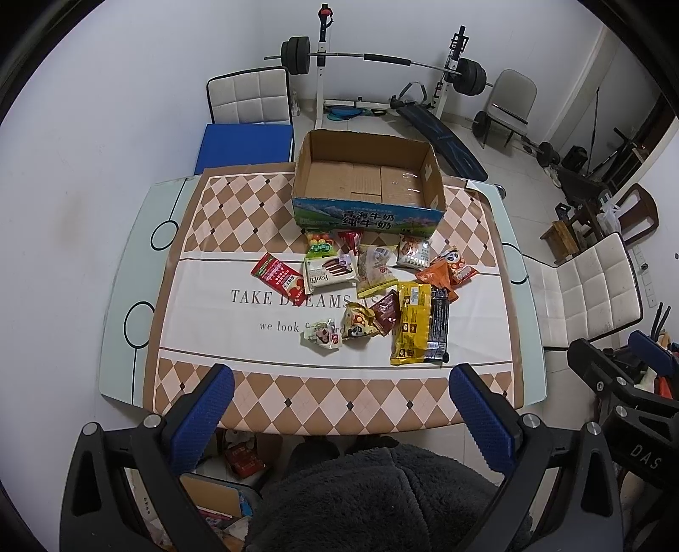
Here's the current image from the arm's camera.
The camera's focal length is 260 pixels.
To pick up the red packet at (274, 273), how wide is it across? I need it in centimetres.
5.6 centimetres
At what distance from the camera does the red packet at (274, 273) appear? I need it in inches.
21.5 inches
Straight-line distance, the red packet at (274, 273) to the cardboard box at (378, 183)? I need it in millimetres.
365 millimetres
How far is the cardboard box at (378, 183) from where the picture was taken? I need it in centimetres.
65.6 centimetres
